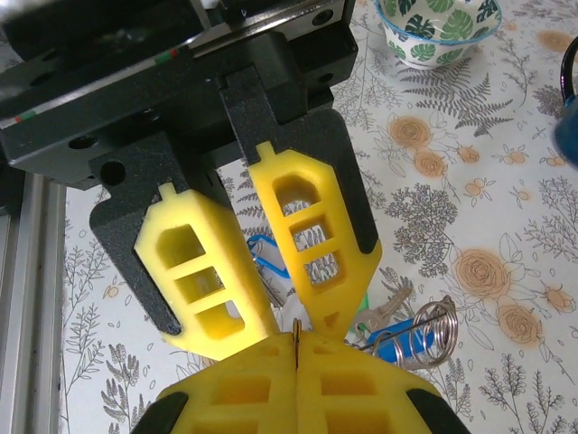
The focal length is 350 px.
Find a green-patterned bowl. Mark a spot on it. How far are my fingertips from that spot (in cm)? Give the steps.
Where the fingertips would meet: pixel (296, 351), depth ≈ 9.3 cm
Green-patterned bowl: pixel (436, 26), depth ≈ 39.8 cm
Ahead = object depth − fingertip depth = 39.8 − 9.3 = 30.5 cm
Right of the fingertips ≈ 16.4 cm
Down from the fingertips ≈ -25.2 cm
Distance = √(ahead² + right² + down²) = √(30.5² + 16.4² + (-25.2)²) = 42.8 cm
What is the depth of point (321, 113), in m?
0.087
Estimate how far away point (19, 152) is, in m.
0.083
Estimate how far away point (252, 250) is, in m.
0.276
